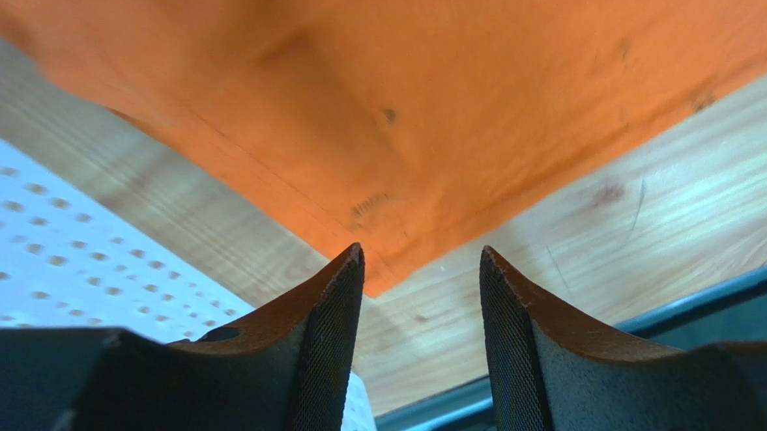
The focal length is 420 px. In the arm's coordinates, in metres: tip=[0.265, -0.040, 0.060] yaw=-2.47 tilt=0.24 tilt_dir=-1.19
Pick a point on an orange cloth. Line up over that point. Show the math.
Orange cloth: pixel (395, 94)
Going straight down, the gripper lands at: (413, 170)
Offset right in the picture ≈ -0.008 m
Offset up in the picture ≈ 0.037 m
Picture right, in the arm's axes = (cos(yaw), sin(yaw)) = (cos(-2.47), sin(-2.47)) = (-0.783, -0.622)
Picture up, in the arm's axes = (-sin(yaw), cos(yaw)) = (0.622, -0.783)
Move = offset right * picture right + offset up * picture up = -0.008 * (-0.783, -0.622) + 0.037 * (0.622, -0.783) = (0.029, -0.024) m
Goal = tip + move = (0.265, -0.040) + (0.029, -0.024) = (0.294, -0.064) m
Length of the move = sqrt(0.029^2 + (-0.024)^2) = 0.038 m
Already lined up (within 0.02 m)? 0.038 >= 0.02, so no
